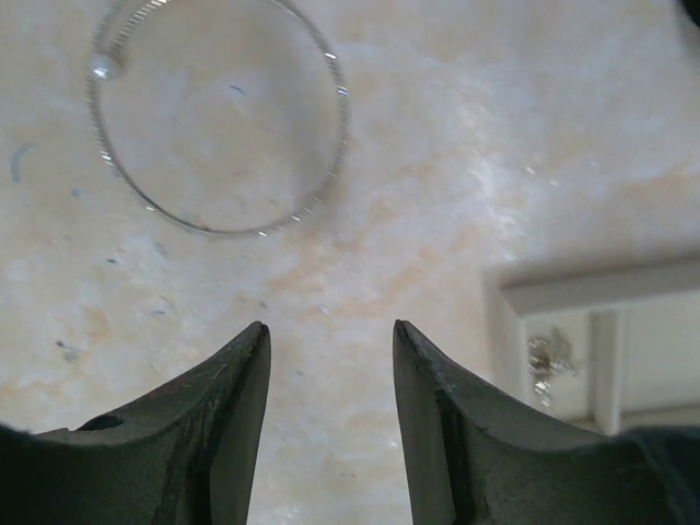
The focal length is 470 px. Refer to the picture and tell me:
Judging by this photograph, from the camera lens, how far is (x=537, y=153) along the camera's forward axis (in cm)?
20.6

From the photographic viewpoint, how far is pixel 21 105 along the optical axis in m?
0.202

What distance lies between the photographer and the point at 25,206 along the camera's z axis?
0.716ft

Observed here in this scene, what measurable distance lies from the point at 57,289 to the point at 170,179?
0.085 m

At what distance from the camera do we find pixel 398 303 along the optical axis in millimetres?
233

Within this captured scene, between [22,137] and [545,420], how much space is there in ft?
0.770

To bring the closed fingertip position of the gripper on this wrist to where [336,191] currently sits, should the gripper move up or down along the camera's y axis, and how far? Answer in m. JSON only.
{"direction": "up", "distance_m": 0.053}

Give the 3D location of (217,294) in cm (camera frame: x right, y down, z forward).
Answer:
(-6.6, 1.6, 23.3)

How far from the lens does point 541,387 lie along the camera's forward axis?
0.249 metres

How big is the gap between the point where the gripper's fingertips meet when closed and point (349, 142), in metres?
0.093

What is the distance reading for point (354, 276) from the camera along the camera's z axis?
229 mm

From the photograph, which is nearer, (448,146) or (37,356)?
(448,146)

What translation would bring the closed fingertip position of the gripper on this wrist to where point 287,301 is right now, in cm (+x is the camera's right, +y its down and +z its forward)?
(-2.5, -0.2, 8.5)

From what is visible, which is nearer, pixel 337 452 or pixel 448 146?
pixel 448 146

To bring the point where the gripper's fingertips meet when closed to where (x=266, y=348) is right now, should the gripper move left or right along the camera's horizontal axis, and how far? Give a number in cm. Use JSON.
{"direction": "left", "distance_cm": 1.8}

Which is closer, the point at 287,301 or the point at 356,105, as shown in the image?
the point at 356,105

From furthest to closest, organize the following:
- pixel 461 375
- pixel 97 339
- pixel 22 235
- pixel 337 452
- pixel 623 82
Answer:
1. pixel 337 452
2. pixel 97 339
3. pixel 22 235
4. pixel 623 82
5. pixel 461 375

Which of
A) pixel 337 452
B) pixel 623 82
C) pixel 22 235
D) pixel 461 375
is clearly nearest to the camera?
pixel 461 375

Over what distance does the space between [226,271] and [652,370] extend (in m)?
0.222

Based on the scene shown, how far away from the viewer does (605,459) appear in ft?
0.127

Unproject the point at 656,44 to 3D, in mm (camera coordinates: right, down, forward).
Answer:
(123, -88, 190)

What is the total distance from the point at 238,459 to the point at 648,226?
0.206 meters

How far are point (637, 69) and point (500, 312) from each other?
119 millimetres

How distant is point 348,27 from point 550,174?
0.107 meters

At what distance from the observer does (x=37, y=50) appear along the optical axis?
19.4 centimetres

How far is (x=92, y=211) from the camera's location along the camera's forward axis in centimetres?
21.9

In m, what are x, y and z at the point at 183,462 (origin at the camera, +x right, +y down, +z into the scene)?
(-0.024, 0.028, 0.066)
